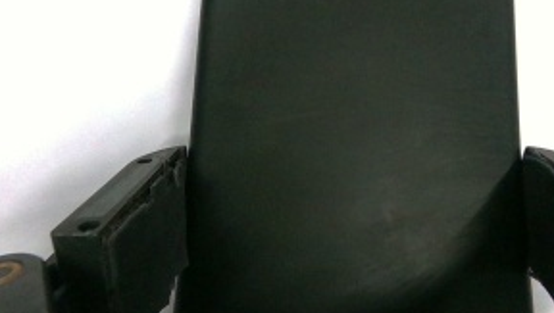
The distance between the lens and the point at (516, 110) is nine centimetres.
The z-distance from the camera to the point at (418, 265) is nine centimetres.
Between the point at (81, 81) and the point at (485, 168), the nearer to the camera turns out to be the point at (485, 168).
In camera coordinates, the point at (445, 252) has a depth of nine centimetres.
As far as I can tell, the point at (281, 275) is nine centimetres from the camera.
In this image, the depth of the point at (62, 73) is roughly twelve centimetres.
